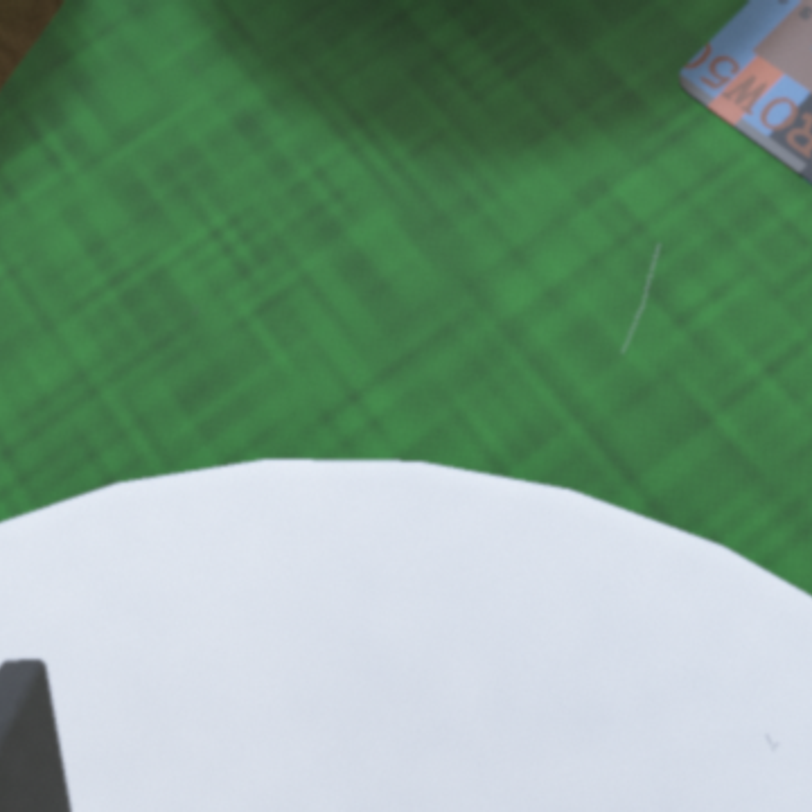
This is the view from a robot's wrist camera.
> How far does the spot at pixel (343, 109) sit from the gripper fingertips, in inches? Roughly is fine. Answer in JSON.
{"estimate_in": 5}
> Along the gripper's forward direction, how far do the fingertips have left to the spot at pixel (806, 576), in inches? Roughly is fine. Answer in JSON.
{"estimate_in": 2}
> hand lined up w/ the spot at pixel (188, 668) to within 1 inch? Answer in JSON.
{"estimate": false}
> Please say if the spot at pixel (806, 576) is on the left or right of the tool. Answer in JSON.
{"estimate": "right"}
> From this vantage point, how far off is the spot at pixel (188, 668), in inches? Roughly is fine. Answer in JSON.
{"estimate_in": 6}
